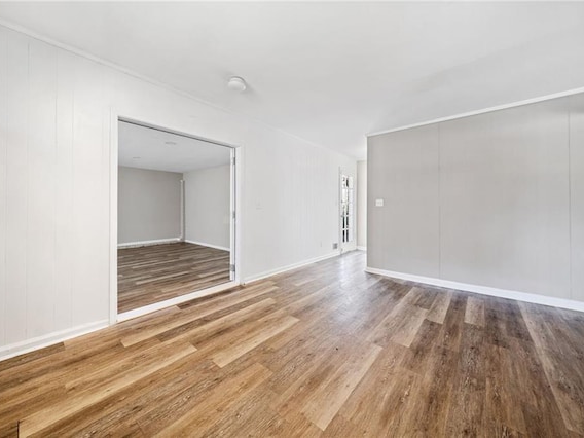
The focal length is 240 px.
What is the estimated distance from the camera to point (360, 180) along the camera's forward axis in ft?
22.7

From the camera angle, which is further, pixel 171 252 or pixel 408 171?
pixel 171 252

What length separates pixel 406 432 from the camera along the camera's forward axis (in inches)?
49.7

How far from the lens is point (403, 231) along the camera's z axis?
13.2ft

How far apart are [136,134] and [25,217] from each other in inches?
113

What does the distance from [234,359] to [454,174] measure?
3.78 m

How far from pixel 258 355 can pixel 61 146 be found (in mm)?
2456

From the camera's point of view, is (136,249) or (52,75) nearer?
(52,75)

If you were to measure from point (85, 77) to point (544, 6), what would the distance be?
371 centimetres

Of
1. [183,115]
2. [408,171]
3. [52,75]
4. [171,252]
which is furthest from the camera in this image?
[171,252]

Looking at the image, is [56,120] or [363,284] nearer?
[56,120]

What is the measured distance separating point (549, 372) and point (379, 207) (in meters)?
2.92

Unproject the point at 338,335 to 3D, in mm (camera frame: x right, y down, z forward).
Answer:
(435, 1088, 2198)

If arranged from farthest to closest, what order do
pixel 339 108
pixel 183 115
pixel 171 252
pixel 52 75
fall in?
pixel 171 252 → pixel 339 108 → pixel 183 115 → pixel 52 75

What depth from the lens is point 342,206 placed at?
6.21 meters

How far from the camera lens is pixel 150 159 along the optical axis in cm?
626

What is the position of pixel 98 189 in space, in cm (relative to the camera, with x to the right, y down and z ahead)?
(-185, -28, 222)

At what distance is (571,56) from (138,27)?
383 cm

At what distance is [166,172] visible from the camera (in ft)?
26.1

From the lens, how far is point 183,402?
1427 millimetres

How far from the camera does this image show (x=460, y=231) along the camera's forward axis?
138 inches

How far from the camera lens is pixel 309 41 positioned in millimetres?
1998

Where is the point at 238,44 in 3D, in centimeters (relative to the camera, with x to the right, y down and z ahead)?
(-47, -151, 203)
